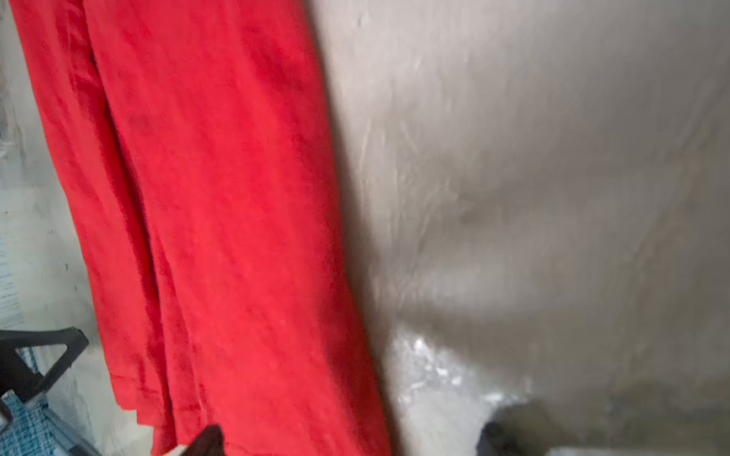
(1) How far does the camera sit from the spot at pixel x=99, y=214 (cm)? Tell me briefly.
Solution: Around 22 centimeters.
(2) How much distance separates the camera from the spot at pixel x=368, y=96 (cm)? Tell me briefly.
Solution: About 10 centimeters.
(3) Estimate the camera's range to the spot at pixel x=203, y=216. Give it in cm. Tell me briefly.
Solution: About 15 centimeters.
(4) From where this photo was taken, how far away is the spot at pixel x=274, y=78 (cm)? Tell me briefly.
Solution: About 11 centimeters.
